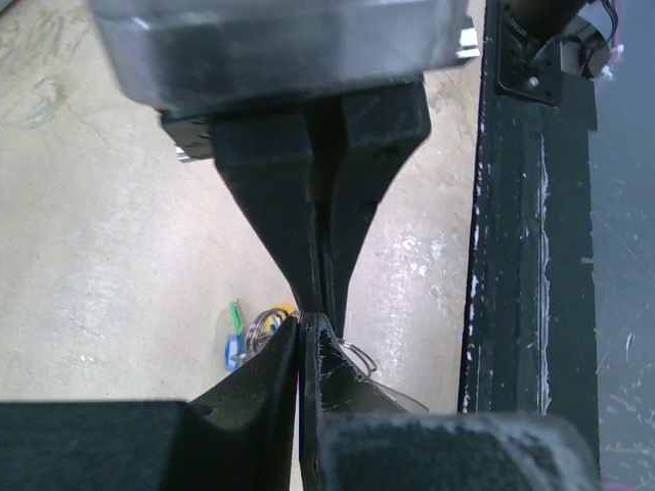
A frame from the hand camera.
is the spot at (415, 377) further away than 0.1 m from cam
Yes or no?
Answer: yes
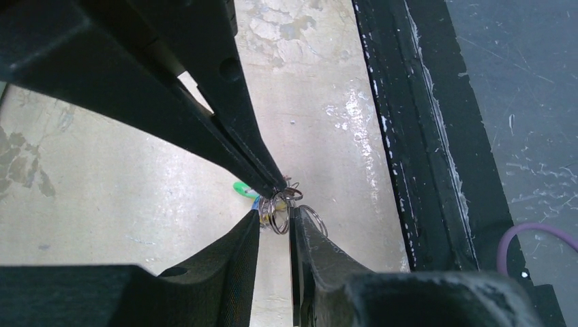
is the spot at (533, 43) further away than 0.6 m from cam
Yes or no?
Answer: no
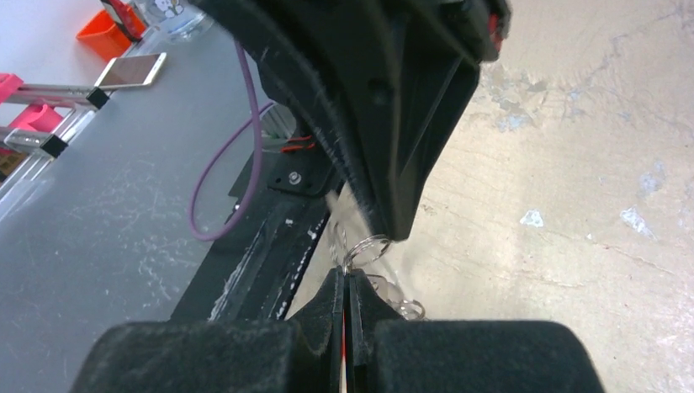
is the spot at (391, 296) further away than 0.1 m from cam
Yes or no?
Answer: yes
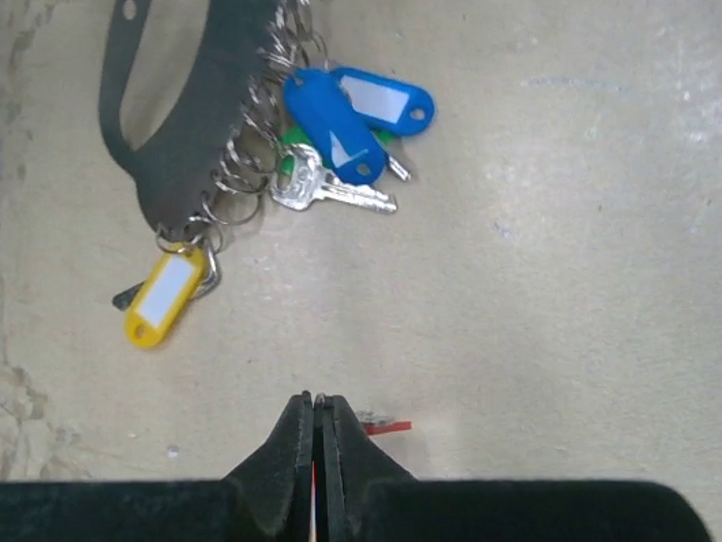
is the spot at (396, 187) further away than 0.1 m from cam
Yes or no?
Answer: yes
